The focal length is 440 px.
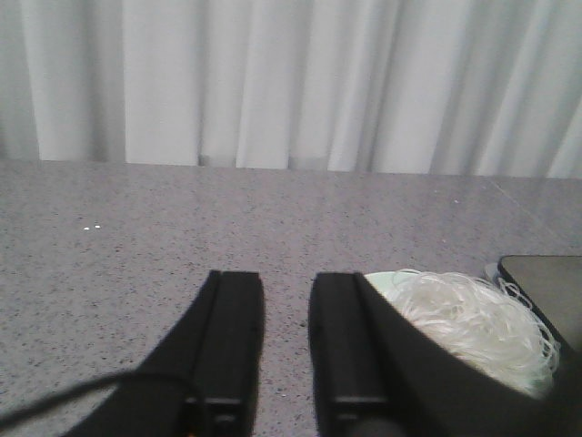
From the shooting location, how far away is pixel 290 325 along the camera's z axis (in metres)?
0.397

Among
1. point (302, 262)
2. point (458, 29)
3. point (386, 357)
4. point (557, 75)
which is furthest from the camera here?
point (557, 75)

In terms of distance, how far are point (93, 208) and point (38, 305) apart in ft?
0.566

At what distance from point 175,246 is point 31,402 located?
0.679 feet

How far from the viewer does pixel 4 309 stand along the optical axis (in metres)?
0.385

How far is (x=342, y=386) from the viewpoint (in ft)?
0.248

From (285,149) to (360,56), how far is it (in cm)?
17.6

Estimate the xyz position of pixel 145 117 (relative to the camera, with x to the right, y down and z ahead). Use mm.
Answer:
(-211, -115, 643)

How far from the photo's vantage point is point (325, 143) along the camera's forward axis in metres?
0.710

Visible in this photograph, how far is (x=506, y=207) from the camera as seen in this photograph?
0.653 metres

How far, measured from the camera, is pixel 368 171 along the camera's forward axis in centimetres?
72.8

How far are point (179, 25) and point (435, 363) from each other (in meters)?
0.601

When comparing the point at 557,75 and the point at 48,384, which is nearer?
the point at 48,384

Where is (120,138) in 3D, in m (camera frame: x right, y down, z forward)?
(-0.257, -0.089, 0.672)

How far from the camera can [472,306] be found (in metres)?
0.331

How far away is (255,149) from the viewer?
2.245 feet

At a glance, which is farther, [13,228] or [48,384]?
[13,228]

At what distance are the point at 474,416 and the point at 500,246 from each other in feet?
1.776

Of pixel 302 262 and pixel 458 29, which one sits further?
pixel 458 29

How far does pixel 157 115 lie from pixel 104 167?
109mm

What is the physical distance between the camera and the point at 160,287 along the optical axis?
0.427 metres

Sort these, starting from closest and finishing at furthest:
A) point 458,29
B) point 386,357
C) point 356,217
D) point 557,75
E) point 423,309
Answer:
point 386,357 → point 423,309 → point 356,217 → point 458,29 → point 557,75

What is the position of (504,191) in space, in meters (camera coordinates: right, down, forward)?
(0.333, -0.010, 0.703)
